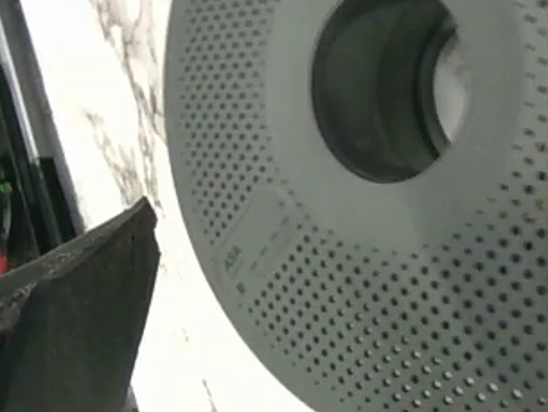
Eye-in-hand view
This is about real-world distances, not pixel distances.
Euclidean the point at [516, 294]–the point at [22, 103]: 417 mm
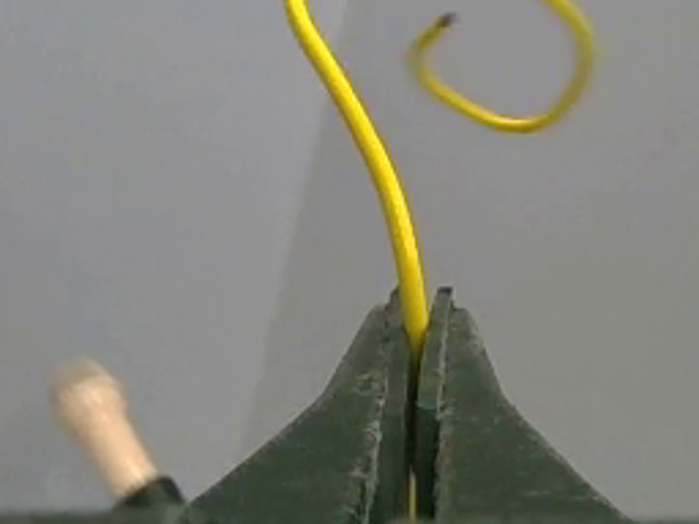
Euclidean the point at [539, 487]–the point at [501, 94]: 689 mm
